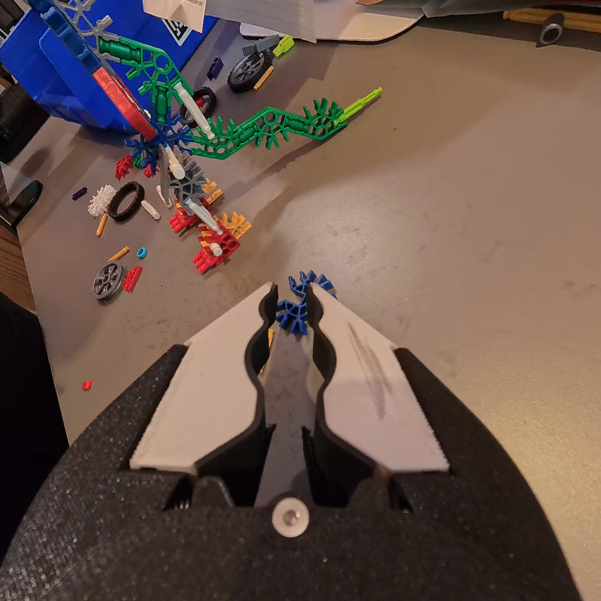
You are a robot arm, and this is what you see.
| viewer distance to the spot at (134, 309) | 24.7 centimeters |
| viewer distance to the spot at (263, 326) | 10.3 centimeters |
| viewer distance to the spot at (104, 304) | 26.8 centimeters |
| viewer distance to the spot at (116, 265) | 27.6 centimeters |
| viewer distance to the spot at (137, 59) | 15.9 centimeters |
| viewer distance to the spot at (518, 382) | 12.3 centimeters |
